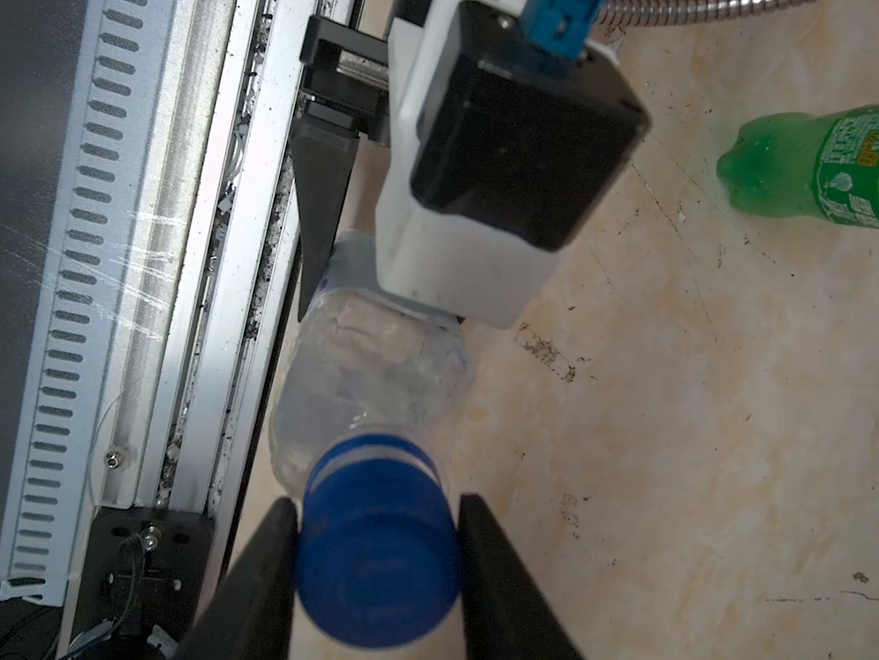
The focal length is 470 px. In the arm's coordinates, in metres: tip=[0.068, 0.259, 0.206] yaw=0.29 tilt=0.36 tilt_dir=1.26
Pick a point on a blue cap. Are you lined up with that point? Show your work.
Blue cap: pixel (375, 565)
Spot straight below the gripper: (381, 531)
Error right in the picture ≈ -0.003 m
Error up in the picture ≈ 0.002 m
Picture right, in the arm's axes = (cos(yaw), sin(yaw)) = (cos(0.29), sin(0.29)) = (0.958, 0.286)
Picture up, in the arm's axes = (-sin(yaw), cos(yaw)) = (-0.286, 0.958)
Move = error right × picture right + error up × picture up = -0.003 × (0.958, 0.286) + 0.002 × (-0.286, 0.958) = (-0.003, 0.001) m
Goal = tip + move = (0.068, 0.259) + (-0.003, 0.001) = (0.065, 0.260) m
Length of the move = √((-0.003)² + 0.001²) = 0.003 m
Lined up (within 0.02 m)? 0.003 < 0.02, so yes
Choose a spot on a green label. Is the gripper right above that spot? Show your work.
Green label: pixel (854, 173)
Spot straight below the gripper: (381, 531)
Error right in the picture ≈ 0.270 m
Error up in the picture ≈ 0.071 m
Picture right, in the arm's axes = (cos(yaw), sin(yaw)) = (cos(0.29), sin(0.29)) = (0.958, 0.286)
Picture up, in the arm's axes = (-sin(yaw), cos(yaw)) = (-0.286, 0.958)
Move = error right × picture right + error up × picture up = 0.270 × (0.958, 0.286) + 0.071 × (-0.286, 0.958) = (0.238, 0.145) m
Goal = tip + move = (0.068, 0.259) + (0.238, 0.145) = (0.306, 0.404) m
Length of the move = √(0.238² + 0.145²) = 0.279 m
Lined up (within 0.02 m)? 0.279 ≥ 0.02, so no
